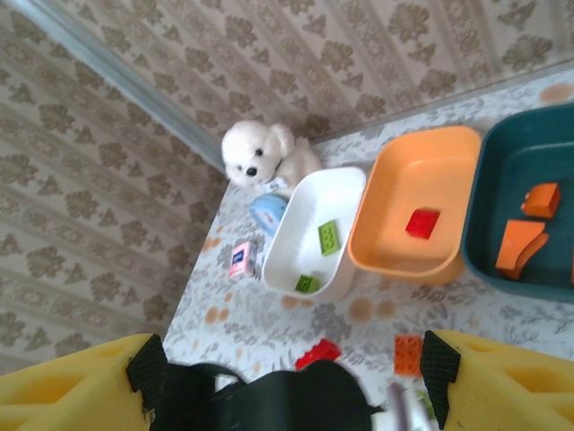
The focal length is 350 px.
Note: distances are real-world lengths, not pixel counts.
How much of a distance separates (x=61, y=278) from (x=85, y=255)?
6.7 cm

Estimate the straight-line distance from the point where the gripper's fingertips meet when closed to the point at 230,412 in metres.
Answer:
0.145

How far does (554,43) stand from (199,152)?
2.725ft

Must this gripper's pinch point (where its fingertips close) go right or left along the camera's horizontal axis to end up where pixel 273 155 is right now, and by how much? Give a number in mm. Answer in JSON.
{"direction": "left", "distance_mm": 30}

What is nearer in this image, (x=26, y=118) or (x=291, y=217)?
(x=291, y=217)

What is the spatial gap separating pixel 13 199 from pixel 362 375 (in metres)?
0.725

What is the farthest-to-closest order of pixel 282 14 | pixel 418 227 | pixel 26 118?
pixel 26 118, pixel 282 14, pixel 418 227

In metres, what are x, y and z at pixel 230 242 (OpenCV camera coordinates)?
(-0.144, 0.067, 0.849)

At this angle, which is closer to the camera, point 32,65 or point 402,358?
point 402,358

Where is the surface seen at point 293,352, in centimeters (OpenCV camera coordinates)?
(0.7, 22.4, 57.2)

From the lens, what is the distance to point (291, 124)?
867 mm

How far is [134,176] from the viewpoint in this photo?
0.873 metres

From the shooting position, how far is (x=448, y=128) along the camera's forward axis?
0.523 meters

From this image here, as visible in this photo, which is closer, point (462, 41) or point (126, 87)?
point (462, 41)

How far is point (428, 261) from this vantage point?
0.503 m

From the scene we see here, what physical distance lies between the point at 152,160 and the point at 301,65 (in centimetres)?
46.5

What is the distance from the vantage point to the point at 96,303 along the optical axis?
2.558ft

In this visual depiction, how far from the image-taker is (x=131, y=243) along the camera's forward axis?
85.1 centimetres

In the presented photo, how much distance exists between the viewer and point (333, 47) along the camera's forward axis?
64.7 cm

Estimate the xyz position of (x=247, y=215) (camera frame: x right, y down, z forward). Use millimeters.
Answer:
(-102, -1, 864)

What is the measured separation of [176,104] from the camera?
921 mm

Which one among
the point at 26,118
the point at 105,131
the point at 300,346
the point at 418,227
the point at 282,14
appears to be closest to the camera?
the point at 418,227

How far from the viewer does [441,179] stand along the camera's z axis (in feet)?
1.839

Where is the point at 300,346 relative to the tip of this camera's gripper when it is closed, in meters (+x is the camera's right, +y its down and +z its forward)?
(0.017, 0.177, 0.476)

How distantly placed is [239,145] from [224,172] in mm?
463

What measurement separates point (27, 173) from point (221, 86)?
44.9 centimetres

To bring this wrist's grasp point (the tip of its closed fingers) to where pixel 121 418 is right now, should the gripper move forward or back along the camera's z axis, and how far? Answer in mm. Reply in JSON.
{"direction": "back", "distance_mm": 22}
